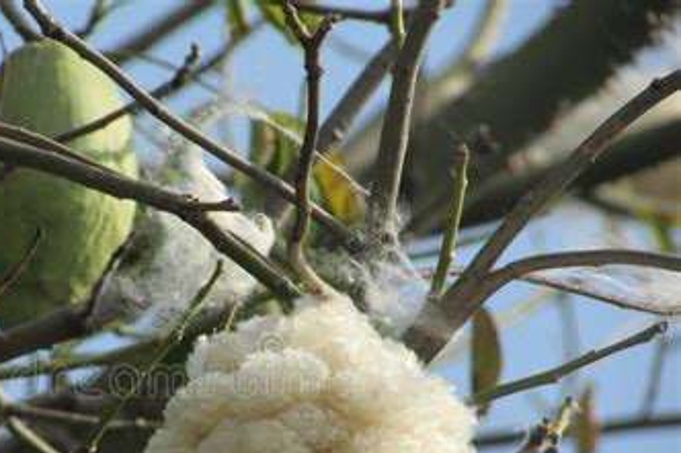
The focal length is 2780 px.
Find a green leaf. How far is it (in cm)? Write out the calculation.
Position in the image: (485, 355)
Edge pixels: (485, 308), (485, 413)
Span in the image = 413 - 308 = 105 px
Physical span: about 5.1 cm
Depth = focal length * physical span / span in the image = 2780 * 5.1 / 105 = 135.0 cm
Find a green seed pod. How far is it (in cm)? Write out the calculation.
Position in the image: (48, 197)
Edge pixels: (35, 316), (62, 46)
Span in the image = sqrt((62 - 35)^2 + (316 - 46)^2) = 271 px
Physical span: about 13.1 cm
Depth = focal length * physical span / span in the image = 2780 * 13.1 / 271 = 134.4 cm
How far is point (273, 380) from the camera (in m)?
1.002
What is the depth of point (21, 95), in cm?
134.1
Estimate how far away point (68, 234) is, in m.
1.327
